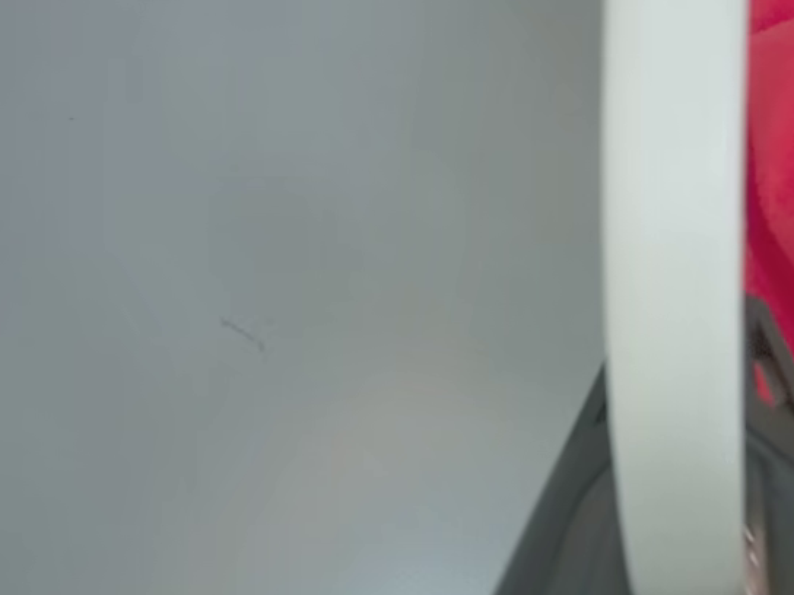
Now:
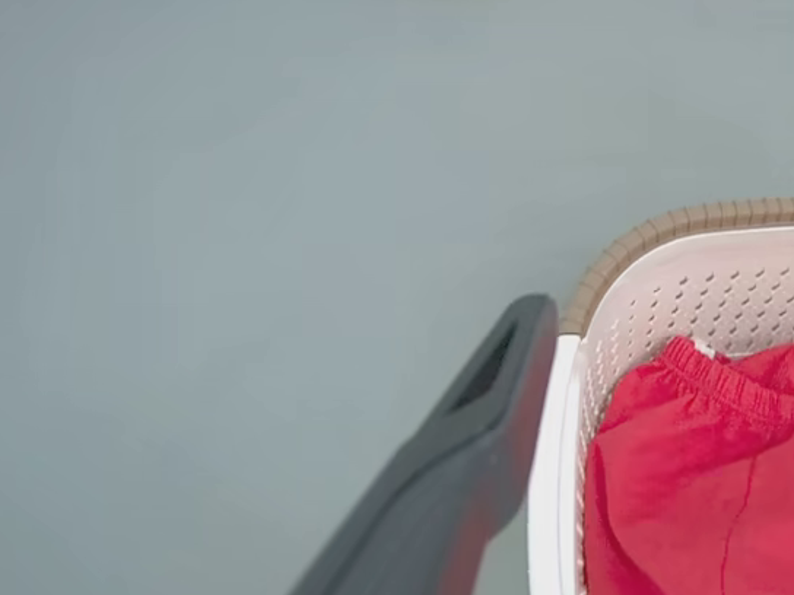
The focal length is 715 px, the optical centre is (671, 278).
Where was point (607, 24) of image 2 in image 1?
out of view
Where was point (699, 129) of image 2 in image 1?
out of view
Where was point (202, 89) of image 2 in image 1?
out of view
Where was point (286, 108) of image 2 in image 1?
out of view
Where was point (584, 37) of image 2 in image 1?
out of view
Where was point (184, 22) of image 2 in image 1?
out of view
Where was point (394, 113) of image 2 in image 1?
out of view
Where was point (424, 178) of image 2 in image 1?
out of view
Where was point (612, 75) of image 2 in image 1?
out of view
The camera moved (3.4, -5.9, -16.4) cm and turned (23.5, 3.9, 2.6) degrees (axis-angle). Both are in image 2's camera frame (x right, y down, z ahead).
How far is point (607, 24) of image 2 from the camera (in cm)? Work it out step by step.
Same point in image 1: out of view, so can't triangulate
Estimated depth: about 47.7 cm
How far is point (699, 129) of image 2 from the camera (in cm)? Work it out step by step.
Same point in image 1: out of view, so can't triangulate
Estimated depth: about 45.7 cm
